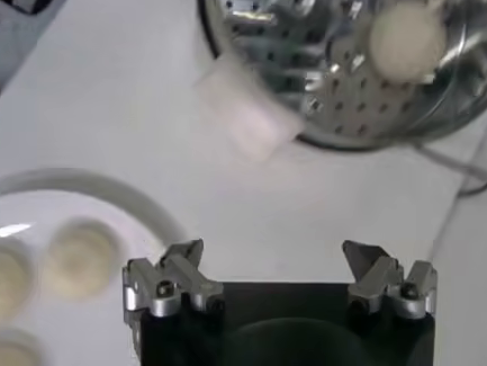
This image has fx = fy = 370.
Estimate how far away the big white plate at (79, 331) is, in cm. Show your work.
True span ≈ 16.2 cm
Edges: (28, 192), (28, 338)
Span in the image = 338 − 192 = 146 px
Depth = focal length × true span / span in the image = 370 × 16.2 / 146 = 41.1 cm
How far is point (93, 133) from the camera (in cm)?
43.8
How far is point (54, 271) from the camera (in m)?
0.412
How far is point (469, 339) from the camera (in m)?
0.526
